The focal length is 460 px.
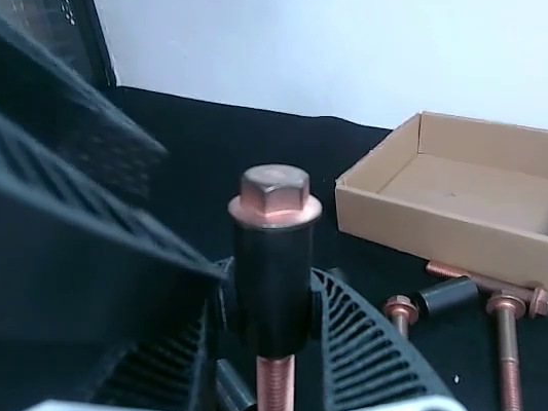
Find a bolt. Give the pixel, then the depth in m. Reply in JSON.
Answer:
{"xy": [276, 197], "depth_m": 0.093}

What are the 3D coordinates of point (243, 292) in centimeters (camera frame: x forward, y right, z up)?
(10.8, -0.7, -2.0)

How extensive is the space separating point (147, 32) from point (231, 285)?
2.046ft

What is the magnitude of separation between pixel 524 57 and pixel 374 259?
9.16 inches

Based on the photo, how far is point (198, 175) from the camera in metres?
0.453

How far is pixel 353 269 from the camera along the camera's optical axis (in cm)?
31.1

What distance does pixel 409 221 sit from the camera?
301 mm

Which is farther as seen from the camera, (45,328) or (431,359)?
(431,359)

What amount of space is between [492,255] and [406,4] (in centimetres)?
26.7

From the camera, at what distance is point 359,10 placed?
45.9 centimetres

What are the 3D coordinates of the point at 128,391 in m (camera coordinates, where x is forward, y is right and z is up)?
(0.085, -0.026, -0.033)

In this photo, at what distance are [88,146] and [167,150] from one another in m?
0.421

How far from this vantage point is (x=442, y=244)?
0.963 feet

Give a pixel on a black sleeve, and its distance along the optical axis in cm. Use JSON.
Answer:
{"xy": [271, 277], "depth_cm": 10.2}

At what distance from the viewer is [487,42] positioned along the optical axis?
0.403 meters

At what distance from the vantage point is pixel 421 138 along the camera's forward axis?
1.406ft

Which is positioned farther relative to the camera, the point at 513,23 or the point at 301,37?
the point at 301,37

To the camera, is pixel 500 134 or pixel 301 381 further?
pixel 500 134

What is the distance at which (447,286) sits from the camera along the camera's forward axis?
0.876 feet
